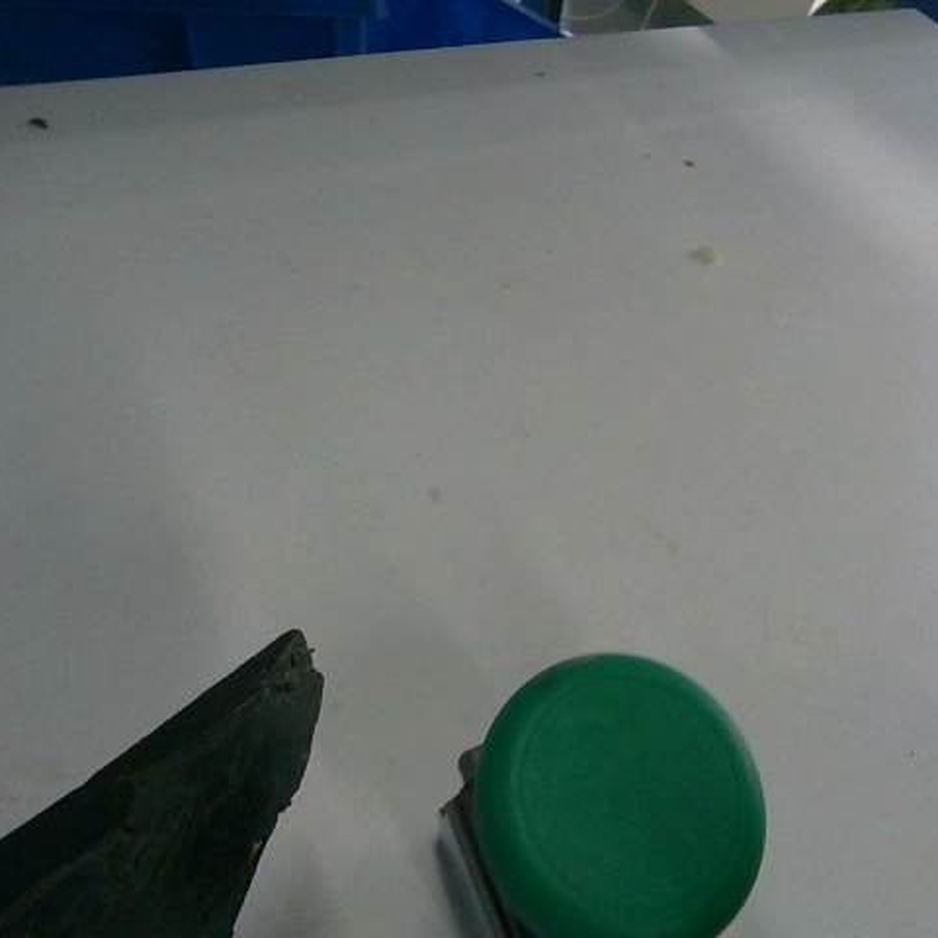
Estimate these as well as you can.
Q: Is the green button left or right of the gripper, and by how much? Tell me briefly.
A: Estimate: 0.1 in left.
Q: Tell me the up/down offset of the green button relative to the end effector's line of sight in the wrist image. Answer in a sentence.
A: I'd say 0.3 in down.
